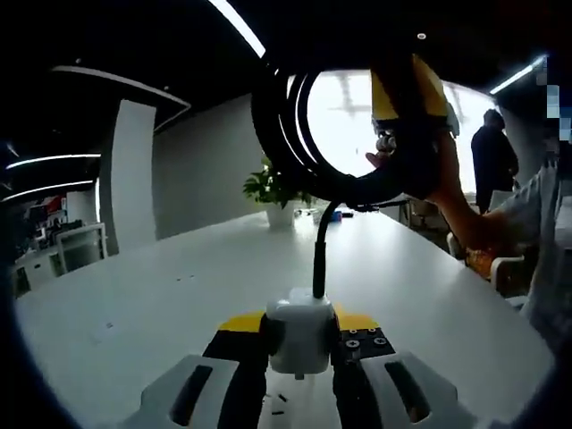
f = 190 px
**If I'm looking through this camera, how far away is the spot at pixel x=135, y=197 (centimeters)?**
205.0cm

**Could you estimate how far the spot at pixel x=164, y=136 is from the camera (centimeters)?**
259.6cm

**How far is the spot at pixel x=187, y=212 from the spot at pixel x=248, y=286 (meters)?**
2.915m

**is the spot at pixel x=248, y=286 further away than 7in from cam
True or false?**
true

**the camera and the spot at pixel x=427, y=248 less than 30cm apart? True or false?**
false

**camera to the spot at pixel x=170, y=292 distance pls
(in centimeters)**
29.4cm

